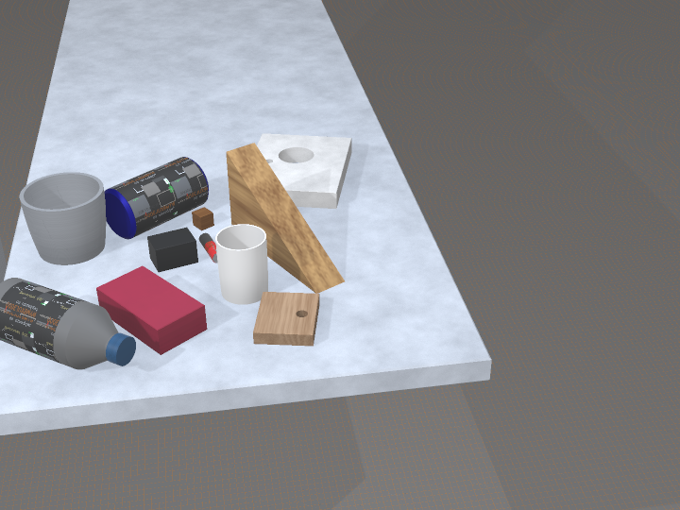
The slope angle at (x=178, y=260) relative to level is 90°.
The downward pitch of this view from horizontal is 32°.
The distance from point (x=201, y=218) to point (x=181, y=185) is 4.8 cm.
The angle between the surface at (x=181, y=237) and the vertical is 90°.
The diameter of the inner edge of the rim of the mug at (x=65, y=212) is 8.6 cm.
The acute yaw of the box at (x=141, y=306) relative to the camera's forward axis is 45°.
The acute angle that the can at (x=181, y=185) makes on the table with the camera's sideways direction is 47°.
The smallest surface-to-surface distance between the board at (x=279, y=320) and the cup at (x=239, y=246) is 0.5 cm.
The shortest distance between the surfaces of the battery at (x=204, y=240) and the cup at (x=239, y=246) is 4.1 cm.
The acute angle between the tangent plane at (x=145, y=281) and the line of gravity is 90°.
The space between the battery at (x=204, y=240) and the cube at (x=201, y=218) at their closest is 2.8 cm.
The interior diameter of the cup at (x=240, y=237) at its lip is 5.2 cm.
